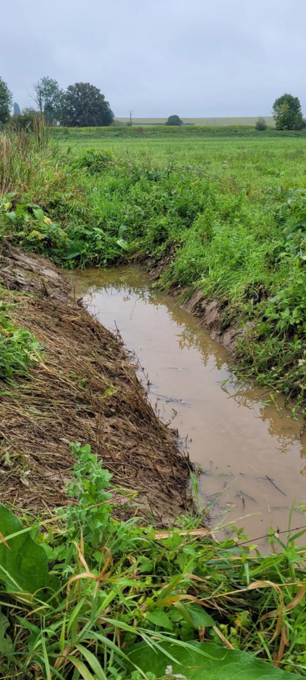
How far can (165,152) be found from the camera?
18.9 metres

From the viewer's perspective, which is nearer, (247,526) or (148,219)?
(247,526)

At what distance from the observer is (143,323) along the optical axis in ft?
17.5

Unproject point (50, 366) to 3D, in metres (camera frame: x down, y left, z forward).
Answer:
(0.17, 0.67, 3.13)

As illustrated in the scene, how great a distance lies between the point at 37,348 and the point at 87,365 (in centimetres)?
40

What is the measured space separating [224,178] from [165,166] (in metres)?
1.22

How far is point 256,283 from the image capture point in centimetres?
485

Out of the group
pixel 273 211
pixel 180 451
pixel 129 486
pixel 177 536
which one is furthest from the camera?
pixel 273 211

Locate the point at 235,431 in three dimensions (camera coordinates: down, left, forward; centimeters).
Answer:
(65, -58, 341)

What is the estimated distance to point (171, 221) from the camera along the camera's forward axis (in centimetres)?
710

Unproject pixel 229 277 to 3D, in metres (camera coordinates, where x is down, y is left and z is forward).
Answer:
(-0.67, -0.83, 5.16)

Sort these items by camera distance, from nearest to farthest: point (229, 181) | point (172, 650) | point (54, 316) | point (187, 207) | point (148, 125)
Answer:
point (172, 650) < point (54, 316) < point (187, 207) < point (229, 181) < point (148, 125)

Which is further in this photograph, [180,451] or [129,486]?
[180,451]

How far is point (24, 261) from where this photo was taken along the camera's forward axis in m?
5.60

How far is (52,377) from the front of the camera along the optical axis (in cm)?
302

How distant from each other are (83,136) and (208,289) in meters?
35.1

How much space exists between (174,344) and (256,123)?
57.9 metres

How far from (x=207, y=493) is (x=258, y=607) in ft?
3.62

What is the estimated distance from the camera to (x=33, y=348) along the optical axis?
315 centimetres

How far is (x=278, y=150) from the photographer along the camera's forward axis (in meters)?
19.7

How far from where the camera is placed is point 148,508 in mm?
2323

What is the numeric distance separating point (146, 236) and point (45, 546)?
20.1ft

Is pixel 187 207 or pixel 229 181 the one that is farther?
pixel 229 181
